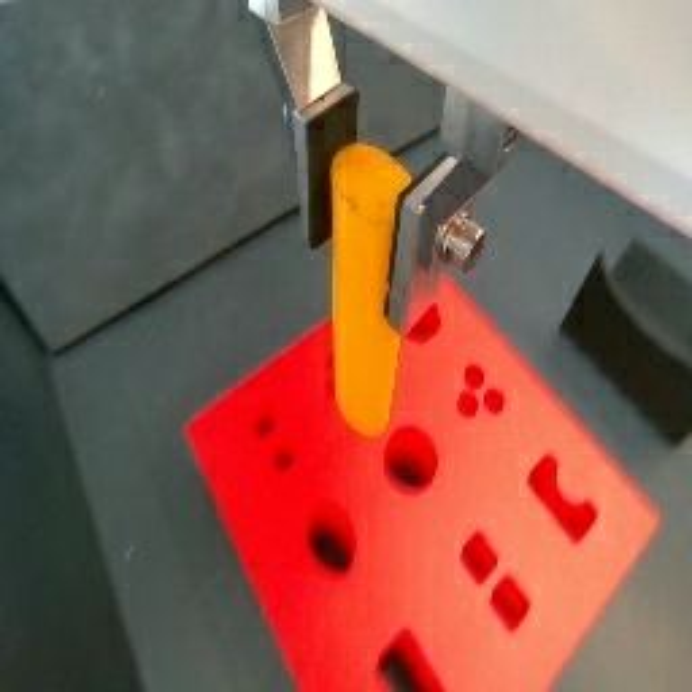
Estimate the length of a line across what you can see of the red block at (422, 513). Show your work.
Physical size ≈ 22.9 cm
Edges: (271, 625), (564, 411)
Size in pixels = √((564 - 271)² + (625 - 411)²) = 363 px
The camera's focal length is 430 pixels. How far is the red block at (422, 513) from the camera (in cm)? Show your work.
Depth = focal length · physical size / size in pixels = 430 · 22.9 / 363 = 27.1 cm
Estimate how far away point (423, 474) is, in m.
0.315
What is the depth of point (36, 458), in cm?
29.2
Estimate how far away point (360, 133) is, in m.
0.491
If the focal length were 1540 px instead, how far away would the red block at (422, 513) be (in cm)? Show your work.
Depth = focal length · physical size / size in pixels = 1540 · 22.9 / 363 = 97.2 cm
